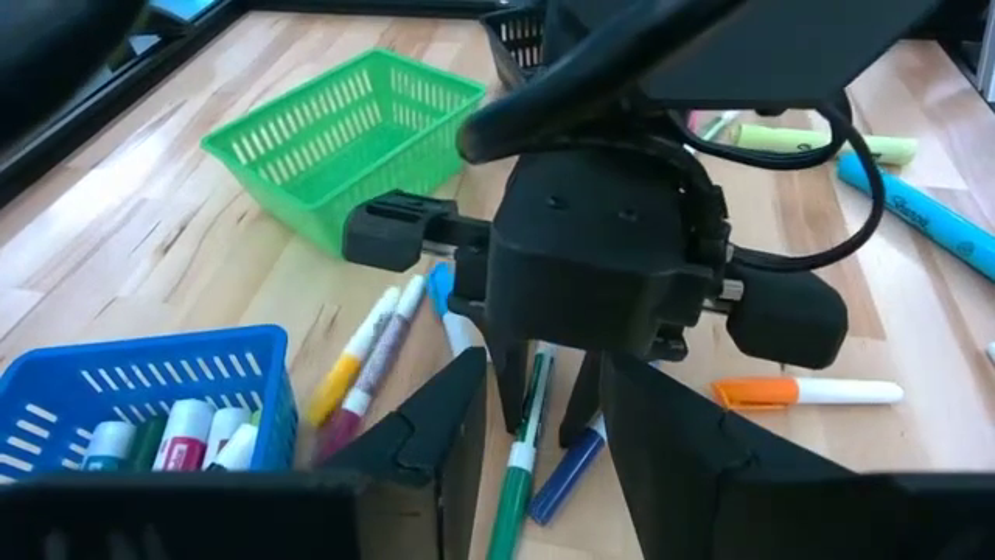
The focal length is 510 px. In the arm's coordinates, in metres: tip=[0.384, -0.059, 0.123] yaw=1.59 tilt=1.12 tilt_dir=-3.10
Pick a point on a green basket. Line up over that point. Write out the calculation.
Green basket: at (347, 140)
Where the gripper would land: (549, 555)
Offset right in the image ≈ -0.134 m
Offset up in the image ≈ 0.283 m
Image right, in the arm's axes = (cos(yaw), sin(yaw)) = (cos(1.59), sin(1.59)) = (-0.019, 1.000)
Image up, in the arm's axes = (-sin(yaw), cos(yaw)) = (-1.000, -0.019)
Move = offset right * image right + offset up * image up = -0.134 * (-0.019, 1.000) + 0.283 * (-1.000, -0.019) = (-0.280, -0.139) m
New position = tip + move = (0.384, -0.059) + (-0.280, -0.139) = (0.104, -0.198) m
Distance to move = sqrt((-0.280)^2 + (-0.139)^2) = 0.313 m
Lined up before moving (within 0.02 m)? 0.313 >= 0.02, so no
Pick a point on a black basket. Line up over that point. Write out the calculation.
Black basket: at (513, 25)
Where the gripper would land: (549, 555)
Offset right in the image ≈ -0.002 m
Offset up in the image ≈ 0.407 m
Image right, in the arm's axes = (cos(yaw), sin(yaw)) = (cos(1.59), sin(1.59)) = (-0.019, 1.000)
Image up, in the arm's axes = (-sin(yaw), cos(yaw)) = (-1.000, -0.019)
Move = offset right * image right + offset up * image up = -0.002 * (-0.019, 1.000) + 0.407 * (-1.000, -0.019) = (-0.407, -0.010) m
New position = tip + move = (0.384, -0.059) + (-0.407, -0.010) = (-0.023, -0.069) m
Distance to move = sqrt((-0.407)^2 + (-0.010)^2) = 0.407 m
Lined up before moving (within 0.02 m)? 0.407 >= 0.02, so no
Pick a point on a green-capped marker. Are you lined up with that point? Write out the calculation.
Green-capped marker: at (516, 490)
Where the gripper would land: (549, 555)
Offset right in the image ≈ -0.013 m
Offset up in the image ≈ 0.023 m
Image right, in the arm's axes = (cos(yaw), sin(yaw)) = (cos(1.59), sin(1.59)) = (-0.019, 1.000)
Image up, in the arm's axes = (-sin(yaw), cos(yaw)) = (-1.000, -0.019)
Move = offset right * image right + offset up * image up = -0.013 * (-0.019, 1.000) + 0.023 * (-1.000, -0.019) = (-0.023, -0.013) m
New position = tip + move = (0.384, -0.059) + (-0.023, -0.013) = (0.361, -0.072) m
Distance to move = sqrt((-0.023)^2 + (-0.013)^2) = 0.026 m
Lined up (within 0.02 m)? 0.026 >= 0.02, so no
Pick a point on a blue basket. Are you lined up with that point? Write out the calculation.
Blue basket: at (81, 386)
Where the gripper would land: (549, 555)
Offset right in the image ≈ -0.199 m
Offset up in the image ≈ 0.057 m
Image right, in the arm's axes = (cos(yaw), sin(yaw)) = (cos(1.59), sin(1.59)) = (-0.019, 1.000)
Image up, in the arm's axes = (-sin(yaw), cos(yaw)) = (-1.000, -0.019)
Move = offset right * image right + offset up * image up = -0.199 * (-0.019, 1.000) + 0.057 * (-1.000, -0.019) = (-0.053, -0.200) m
New position = tip + move = (0.384, -0.059) + (-0.053, -0.200) = (0.331, -0.259) m
Distance to move = sqrt((-0.053)^2 + (-0.200)^2) = 0.207 m
Lined up (within 0.02 m)? 0.207 >= 0.02, so no
